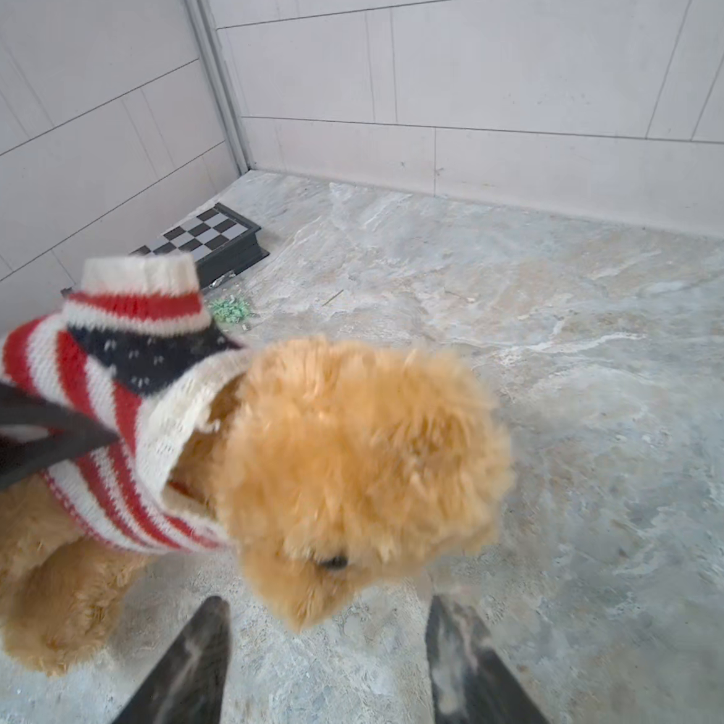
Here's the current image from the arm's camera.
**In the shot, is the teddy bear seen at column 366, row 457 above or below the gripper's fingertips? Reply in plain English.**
In the shot, the teddy bear seen at column 366, row 457 is above the gripper's fingertips.

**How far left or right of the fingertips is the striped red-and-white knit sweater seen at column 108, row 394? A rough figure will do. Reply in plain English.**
That's 0.07 m left.

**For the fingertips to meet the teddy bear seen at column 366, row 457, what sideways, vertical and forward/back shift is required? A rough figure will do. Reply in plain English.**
The teddy bear seen at column 366, row 457 is 0.02 m right, 0.01 m up and 0.05 m forward.

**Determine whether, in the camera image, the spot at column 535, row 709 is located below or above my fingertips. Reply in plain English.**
In the camera image, the spot at column 535, row 709 is below the fingertips.

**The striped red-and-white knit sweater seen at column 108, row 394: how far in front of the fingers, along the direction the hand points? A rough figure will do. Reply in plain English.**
0.07 m from the fingertips.

